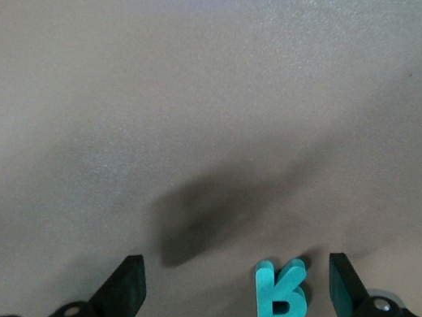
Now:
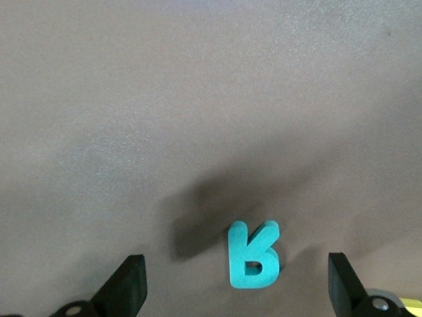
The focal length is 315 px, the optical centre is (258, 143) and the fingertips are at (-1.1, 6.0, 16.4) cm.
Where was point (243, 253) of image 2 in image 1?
[270, 293]
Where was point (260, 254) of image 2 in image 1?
[287, 294]
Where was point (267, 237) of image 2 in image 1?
[294, 277]
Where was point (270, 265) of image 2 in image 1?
[298, 304]
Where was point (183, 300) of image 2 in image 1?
out of view
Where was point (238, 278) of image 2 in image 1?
out of view
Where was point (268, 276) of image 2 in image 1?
[295, 315]
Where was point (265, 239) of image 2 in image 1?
[292, 279]
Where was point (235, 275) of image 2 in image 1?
[263, 314]
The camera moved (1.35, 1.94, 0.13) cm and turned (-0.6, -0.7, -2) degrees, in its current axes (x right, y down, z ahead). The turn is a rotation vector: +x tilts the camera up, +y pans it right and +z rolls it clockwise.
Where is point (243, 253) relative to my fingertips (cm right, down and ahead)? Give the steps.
In image 1: (270, 293)
Lens distortion: small
With the camera's turn undone = (270, 293) rotated by (0.6, 0.7, 2) degrees = (269, 289)
Shift in y = 289 − 253 = 36 px
Pixels from centre = 289 − 143 = 146 px
Depth = (focal length × move down − pixels from centre × move ahead) / shift = (315 × 1.94 − 146 × 0.13) / 36 = (611.1 − 18.98) / 36 = 592.12 / 36 = 16.4 cm
Right of the camera = (x − centre x) × depth / focal length = (243 − 258) × 16.4 / 315 = -0.8 cm
Down from the camera = (y − centre y) × depth / focal length = (253 − 143) × 16.4 / 315 = 5.7 cm
From the fingertips = (right, down, depth) − fingertips = (-0.8, 5.7, 16.4) − (-1.1, 6.0, 16.4) = (0.3, -0.3, 0.0) cm
If I closed now, would that point be between the fingertips? yes
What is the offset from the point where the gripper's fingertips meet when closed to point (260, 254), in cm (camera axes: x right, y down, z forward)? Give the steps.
In image 1: (287, 294)
Lens distortion: small
With the camera's turn undone = (287, 294) rotated by (0.6, 0.7, 2) degrees = (286, 291)
Shift in y = 291 − 254 = 37 px
Pixels from centre = 291 − 143 = 148 px
Depth = (focal length × move down − pixels from centre × move ahead) / shift = (315 × 1.94 − 148 × 0.13) / 37 = (611.1 − 19.24) / 37 = 591.86 / 37 = 16.0 cm
Right of the camera = (x − centre x) × depth / focal length = (260 − 258) × 16.0 / 315 = 0.1 cm
Down from the camera = (y − centre y) × depth / focal length = (254 − 143) × 16.0 / 315 = 5.6 cm
From the fingertips = (right, down, depth) − fingertips = (0.1, 5.6, 16.0) − (-1.1, 6.0, 16.4) = (1.2, -0.4, -0.4) cm
If I closed now, would that point be between the fingertips? yes
